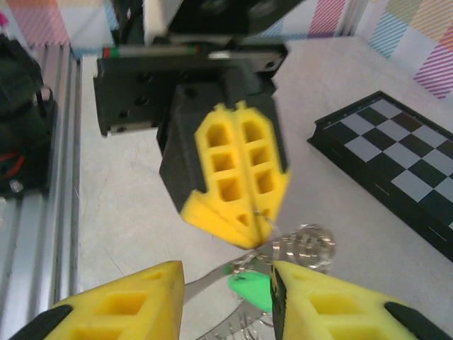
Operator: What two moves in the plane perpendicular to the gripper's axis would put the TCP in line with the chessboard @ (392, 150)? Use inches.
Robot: 9.7 in to the right and 3.1 in down
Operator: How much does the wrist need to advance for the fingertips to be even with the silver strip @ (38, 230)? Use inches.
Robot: 7.7 in
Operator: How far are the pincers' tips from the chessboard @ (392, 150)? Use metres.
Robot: 0.405 m
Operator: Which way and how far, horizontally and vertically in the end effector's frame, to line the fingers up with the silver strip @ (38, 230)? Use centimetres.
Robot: 22.3 cm to the left and 13.7 cm down
